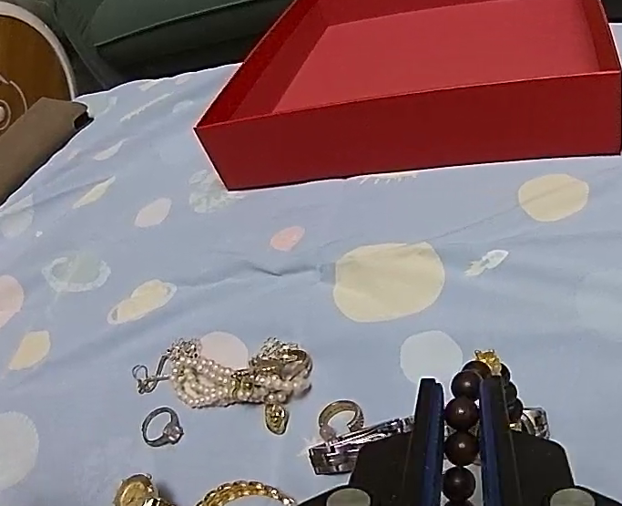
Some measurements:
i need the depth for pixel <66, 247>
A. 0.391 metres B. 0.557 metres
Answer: A. 0.391 metres
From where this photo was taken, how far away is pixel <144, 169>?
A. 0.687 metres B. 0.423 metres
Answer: B. 0.423 metres
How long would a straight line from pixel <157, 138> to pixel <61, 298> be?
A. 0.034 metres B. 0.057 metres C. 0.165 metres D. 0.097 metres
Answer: C. 0.165 metres
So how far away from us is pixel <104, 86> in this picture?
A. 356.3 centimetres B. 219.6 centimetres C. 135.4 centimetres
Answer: C. 135.4 centimetres
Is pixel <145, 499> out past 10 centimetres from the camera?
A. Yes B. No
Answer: A. Yes
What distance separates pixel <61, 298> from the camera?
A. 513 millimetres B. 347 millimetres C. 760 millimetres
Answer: B. 347 millimetres
